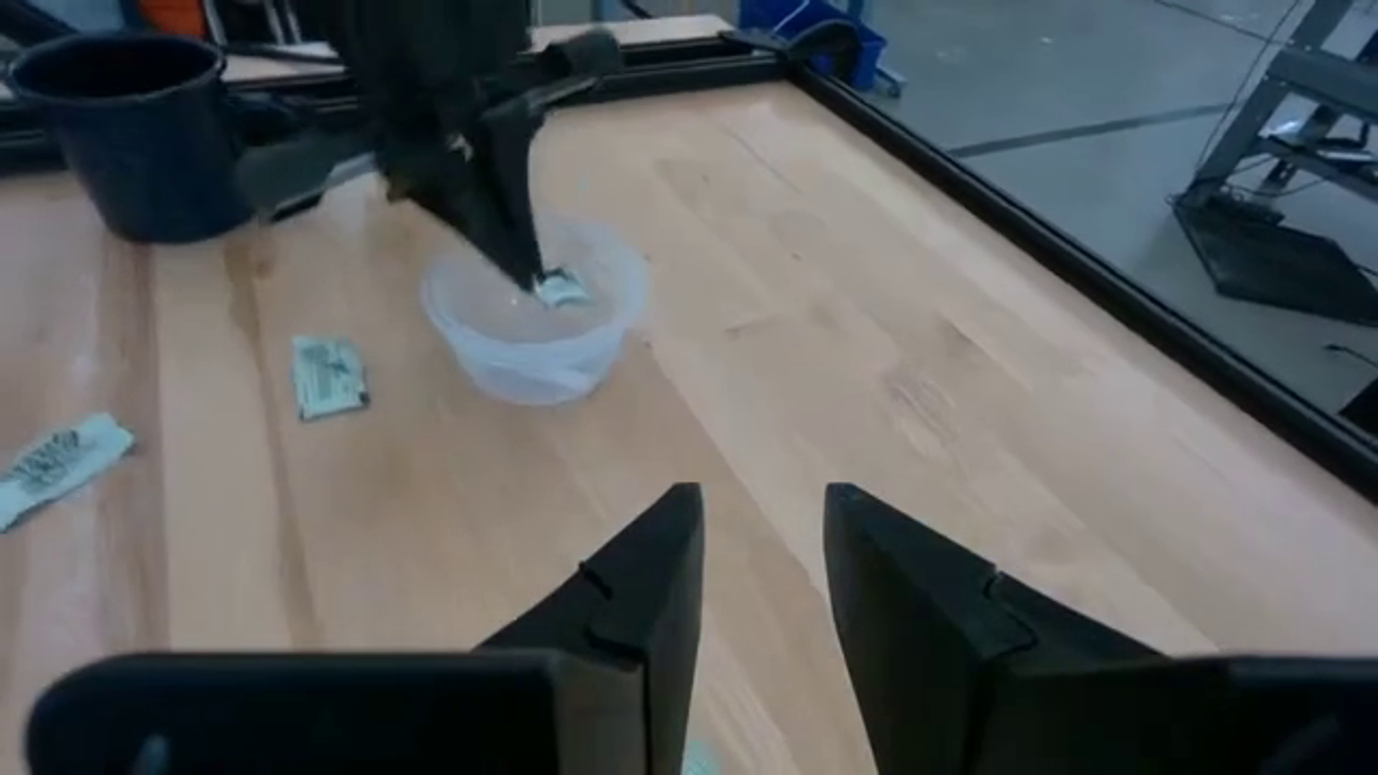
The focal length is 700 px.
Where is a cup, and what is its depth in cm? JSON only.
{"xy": [539, 323], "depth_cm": 37.6}
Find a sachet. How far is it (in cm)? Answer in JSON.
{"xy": [563, 285], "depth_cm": 37.7}
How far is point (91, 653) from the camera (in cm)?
24.6
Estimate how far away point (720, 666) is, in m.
0.27
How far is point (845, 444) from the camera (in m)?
0.35
